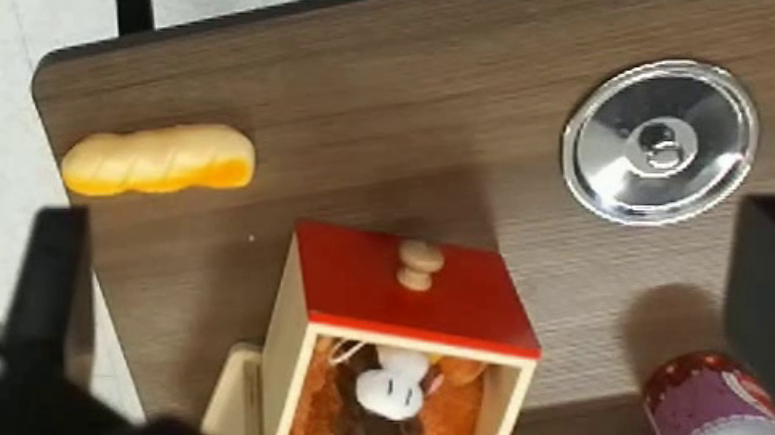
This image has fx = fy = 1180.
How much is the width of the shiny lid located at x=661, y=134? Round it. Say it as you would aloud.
nine centimetres
